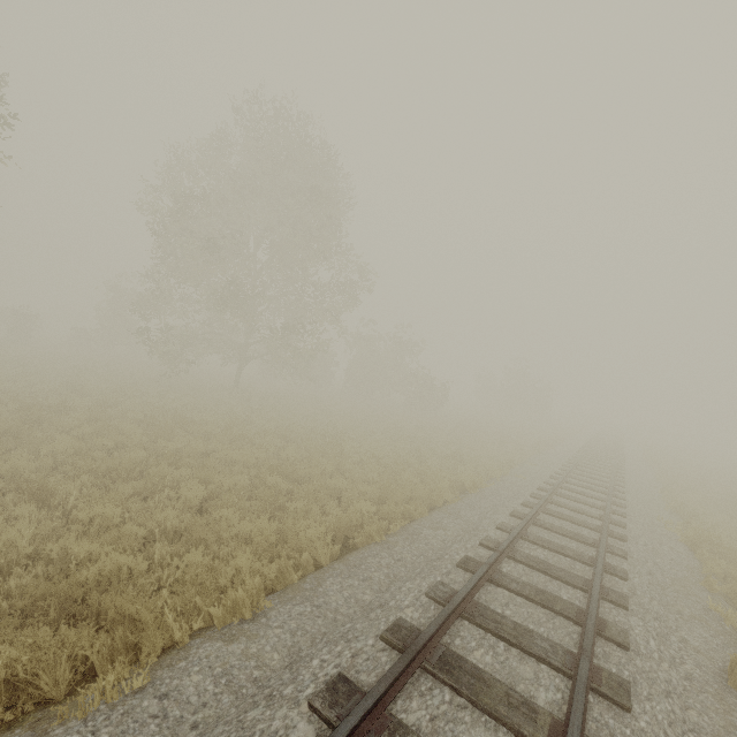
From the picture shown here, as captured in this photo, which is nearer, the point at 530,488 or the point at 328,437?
the point at 530,488

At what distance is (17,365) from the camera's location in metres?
18.4

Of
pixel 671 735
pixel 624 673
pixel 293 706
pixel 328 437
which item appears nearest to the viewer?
pixel 293 706

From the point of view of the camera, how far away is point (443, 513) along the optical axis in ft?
30.3

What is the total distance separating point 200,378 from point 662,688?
29703 millimetres

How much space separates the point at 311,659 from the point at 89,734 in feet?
6.39

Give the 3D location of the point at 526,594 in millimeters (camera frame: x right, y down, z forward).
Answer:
(2503, 3576, 5824)

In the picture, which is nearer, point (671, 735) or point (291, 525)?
point (671, 735)

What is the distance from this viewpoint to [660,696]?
4363 mm

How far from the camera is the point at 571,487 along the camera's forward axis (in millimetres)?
13297

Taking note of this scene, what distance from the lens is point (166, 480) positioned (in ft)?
25.8

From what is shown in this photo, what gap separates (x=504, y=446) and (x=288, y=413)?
12446 mm

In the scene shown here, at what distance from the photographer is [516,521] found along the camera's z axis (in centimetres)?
915

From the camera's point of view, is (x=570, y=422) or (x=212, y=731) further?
(x=570, y=422)

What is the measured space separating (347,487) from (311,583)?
460cm

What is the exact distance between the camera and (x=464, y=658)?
427 centimetres

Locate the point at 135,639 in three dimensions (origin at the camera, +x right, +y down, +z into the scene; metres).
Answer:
(-2.60, 3.02, 4.10)

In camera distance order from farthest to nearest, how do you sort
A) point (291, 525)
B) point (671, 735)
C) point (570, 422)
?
point (570, 422), point (291, 525), point (671, 735)

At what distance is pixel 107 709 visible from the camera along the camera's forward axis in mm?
3230

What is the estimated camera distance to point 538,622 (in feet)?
17.3

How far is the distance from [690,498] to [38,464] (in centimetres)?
2335

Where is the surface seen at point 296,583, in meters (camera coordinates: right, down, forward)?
(-1.11, 3.30, 5.66)
